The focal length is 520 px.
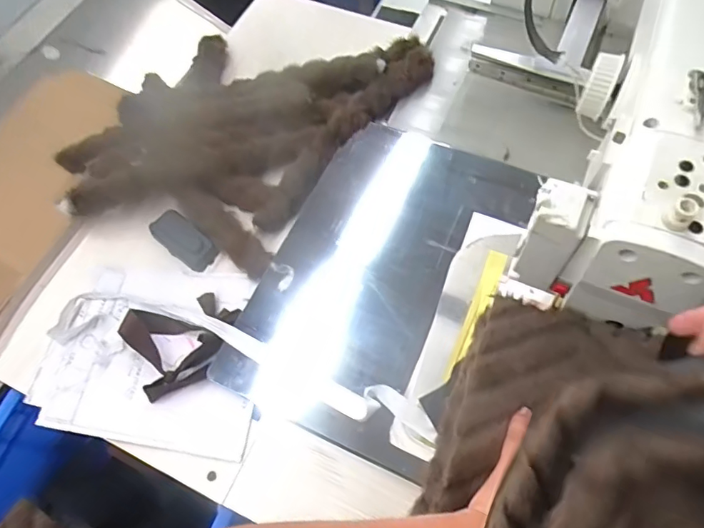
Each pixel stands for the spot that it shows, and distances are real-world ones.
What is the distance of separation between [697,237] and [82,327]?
70.3cm

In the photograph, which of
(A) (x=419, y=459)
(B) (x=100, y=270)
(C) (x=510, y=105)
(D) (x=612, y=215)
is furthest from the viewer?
(C) (x=510, y=105)

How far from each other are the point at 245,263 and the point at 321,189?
155mm

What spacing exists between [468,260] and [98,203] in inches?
20.70

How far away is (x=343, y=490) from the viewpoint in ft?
1.959

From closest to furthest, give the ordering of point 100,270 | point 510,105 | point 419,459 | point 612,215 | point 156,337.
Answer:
1. point 612,215
2. point 419,459
3. point 156,337
4. point 100,270
5. point 510,105

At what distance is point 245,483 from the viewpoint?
605 millimetres

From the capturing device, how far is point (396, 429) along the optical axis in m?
0.601

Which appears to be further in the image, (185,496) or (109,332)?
(185,496)

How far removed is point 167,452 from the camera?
0.628 meters

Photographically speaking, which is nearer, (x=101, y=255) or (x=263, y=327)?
(x=263, y=327)

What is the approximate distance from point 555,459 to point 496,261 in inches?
14.07

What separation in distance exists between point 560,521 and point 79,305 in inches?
24.99

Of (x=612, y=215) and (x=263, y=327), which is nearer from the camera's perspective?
(x=612, y=215)

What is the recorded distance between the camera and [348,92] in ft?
2.587

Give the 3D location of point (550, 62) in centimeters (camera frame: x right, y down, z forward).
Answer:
(27.4, -27.9, 71.3)

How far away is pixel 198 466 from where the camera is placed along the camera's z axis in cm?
61.9

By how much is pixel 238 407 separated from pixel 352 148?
1.329 feet

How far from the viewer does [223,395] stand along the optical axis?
0.644m

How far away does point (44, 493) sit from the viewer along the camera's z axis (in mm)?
743

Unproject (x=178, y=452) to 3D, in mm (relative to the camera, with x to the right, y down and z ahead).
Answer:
(-210, 228, 626)

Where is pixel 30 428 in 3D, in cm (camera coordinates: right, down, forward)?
(-45.3, 23.2, 72.8)

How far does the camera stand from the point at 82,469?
775 mm
